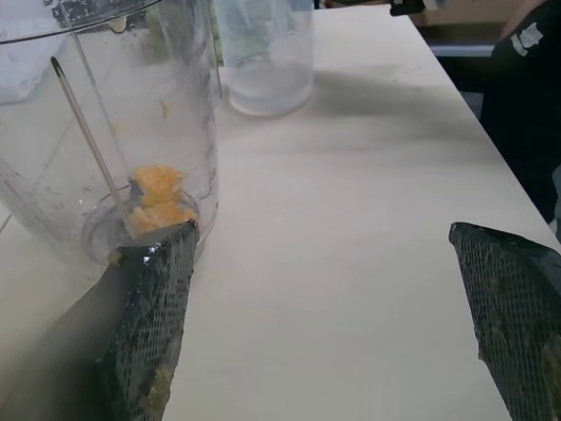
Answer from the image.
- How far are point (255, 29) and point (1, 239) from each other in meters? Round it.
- That's roughly 0.25 m.
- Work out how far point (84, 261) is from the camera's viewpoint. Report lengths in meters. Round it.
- That's 0.21 m.
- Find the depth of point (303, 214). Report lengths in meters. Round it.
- I'd say 0.29 m.
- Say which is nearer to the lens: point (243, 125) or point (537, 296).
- Pretty sure it's point (537, 296).
